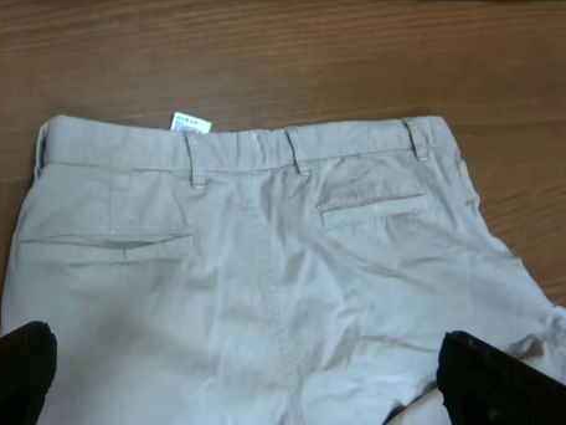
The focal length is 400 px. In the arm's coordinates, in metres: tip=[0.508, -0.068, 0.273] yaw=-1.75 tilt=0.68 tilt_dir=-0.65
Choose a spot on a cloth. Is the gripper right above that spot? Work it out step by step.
Cloth: at (252, 269)
Where the gripper would land: (141, 281)
Gap right in the image ≈ 0.104 m
Gap up in the image ≈ 0.011 m
Image right, in the arm's axes = (cos(yaw), sin(yaw)) = (cos(-1.75), sin(-1.75)) = (-0.178, -0.984)
Image up, in the arm's axes = (-sin(yaw), cos(yaw)) = (0.984, -0.178)
Move = gap right × image right + gap up × image up = 0.104 × (-0.178, -0.984) + 0.011 × (0.984, -0.178) = (-0.008, -0.104) m
Target = tip + move = (0.508, -0.068) + (-0.008, -0.104) = (0.500, -0.172) m
Length of the move = √((-0.008)² + (-0.104)²) = 0.104 m
Lined up (within 0.02 m)? 0.104 ≥ 0.02, so no
